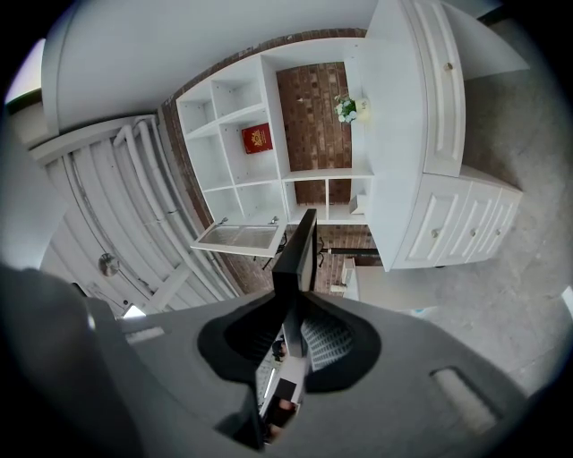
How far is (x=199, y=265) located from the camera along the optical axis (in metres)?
1.68

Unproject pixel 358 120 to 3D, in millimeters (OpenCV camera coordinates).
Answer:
(394, -602, 589)

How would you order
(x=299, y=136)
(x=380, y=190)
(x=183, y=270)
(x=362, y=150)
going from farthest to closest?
1. (x=183, y=270)
2. (x=299, y=136)
3. (x=362, y=150)
4. (x=380, y=190)

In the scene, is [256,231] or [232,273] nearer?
[256,231]

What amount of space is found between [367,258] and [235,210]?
148.5 cm

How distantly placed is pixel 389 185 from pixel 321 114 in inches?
27.36

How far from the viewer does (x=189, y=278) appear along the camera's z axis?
5.950 ft

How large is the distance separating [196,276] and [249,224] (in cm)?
180.1

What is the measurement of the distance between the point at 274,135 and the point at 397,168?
614 millimetres

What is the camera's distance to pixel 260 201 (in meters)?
1.19

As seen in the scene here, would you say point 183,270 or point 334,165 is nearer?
point 334,165

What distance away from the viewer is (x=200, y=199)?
1.48 meters

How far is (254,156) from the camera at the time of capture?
966 mm

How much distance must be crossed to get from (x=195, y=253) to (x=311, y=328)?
1972mm

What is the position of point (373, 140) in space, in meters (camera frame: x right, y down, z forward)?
(0.454, -0.461, 0.574)

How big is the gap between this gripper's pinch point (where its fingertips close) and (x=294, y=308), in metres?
0.02

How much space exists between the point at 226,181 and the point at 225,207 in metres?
0.25

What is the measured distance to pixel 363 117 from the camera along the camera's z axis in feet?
1.83

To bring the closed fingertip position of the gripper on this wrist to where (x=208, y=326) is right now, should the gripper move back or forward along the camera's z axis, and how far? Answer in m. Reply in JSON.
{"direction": "back", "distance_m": 0.057}

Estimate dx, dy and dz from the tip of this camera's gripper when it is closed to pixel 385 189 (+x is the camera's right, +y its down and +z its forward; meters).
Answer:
(0.448, -0.227, 0.418)

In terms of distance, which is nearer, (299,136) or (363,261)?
(299,136)

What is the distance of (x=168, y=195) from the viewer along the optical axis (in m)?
1.18

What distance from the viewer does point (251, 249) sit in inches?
29.95

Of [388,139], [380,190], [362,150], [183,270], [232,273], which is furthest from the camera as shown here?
[232,273]

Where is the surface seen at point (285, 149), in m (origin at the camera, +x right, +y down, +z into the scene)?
(-0.021, -0.533, 0.850)

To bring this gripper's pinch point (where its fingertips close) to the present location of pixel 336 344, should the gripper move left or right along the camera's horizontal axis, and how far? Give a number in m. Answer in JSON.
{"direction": "right", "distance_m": 0.036}

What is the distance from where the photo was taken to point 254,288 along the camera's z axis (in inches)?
92.79
